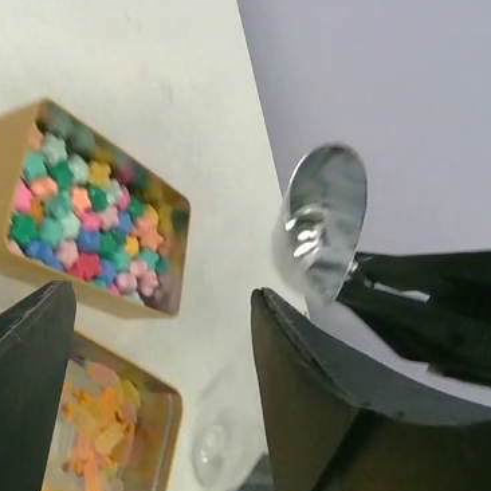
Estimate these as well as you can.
Which way, and how far, should the hand shift sideways to be centered on the scoop located at [326, 216] (inches)?
=> 2.9 right
Suppose you drive the end effector forward by 5in. Would you still come up short of the scoop located at [326, 216]? (Y/N)
=> N
